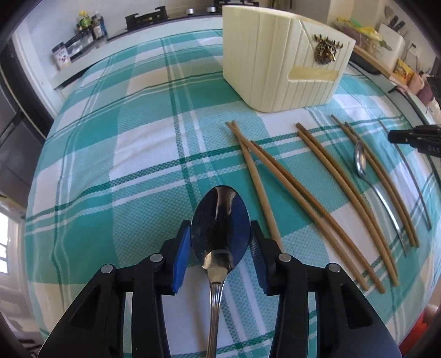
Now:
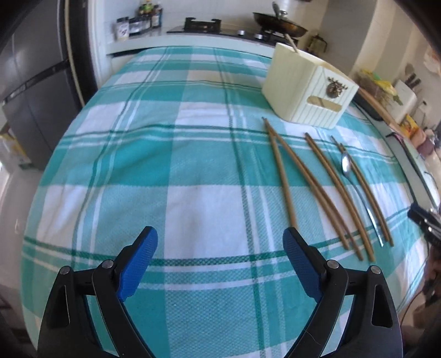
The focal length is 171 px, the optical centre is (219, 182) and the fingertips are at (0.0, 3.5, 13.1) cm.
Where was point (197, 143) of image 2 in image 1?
[140, 203]
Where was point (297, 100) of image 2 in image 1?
[275, 77]
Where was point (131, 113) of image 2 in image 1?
[69, 174]
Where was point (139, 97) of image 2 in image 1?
[73, 146]
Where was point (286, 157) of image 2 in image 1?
[271, 183]
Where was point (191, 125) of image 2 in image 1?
[129, 174]
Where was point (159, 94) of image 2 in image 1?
[94, 132]
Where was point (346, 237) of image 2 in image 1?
[365, 274]
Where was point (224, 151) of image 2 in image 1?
[176, 207]
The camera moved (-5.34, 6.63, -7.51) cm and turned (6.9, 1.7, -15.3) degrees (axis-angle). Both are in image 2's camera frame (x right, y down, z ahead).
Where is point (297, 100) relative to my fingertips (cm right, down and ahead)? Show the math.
Match in image 1: (275, 77)
Lens distortion: too large to triangulate
Depth by eye ~ 23.8 cm
Right of the camera ~ 13.1 cm
Down from the camera ~ -13.7 cm
Offset = (right, down, depth) - fingertips = (13.1, -13.7, 23.8) - (0.0, 3.5, 13.1) = (13.1, -17.2, 10.7) cm
Would the fingertips close on that exact spot? no
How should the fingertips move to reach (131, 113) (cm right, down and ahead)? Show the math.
Match in image 1: (69, 174)
Lens distortion: too large to triangulate
Depth by eye ~ 23.0 cm
Right of the camera ~ -13.9 cm
Down from the camera ~ -11.0 cm
Offset = (right, down, depth) - fingertips = (-13.9, -11.0, 23.0) - (0.0, 3.5, 13.1) = (-13.9, -14.5, 9.9) cm
Would the fingertips close on that exact spot? no
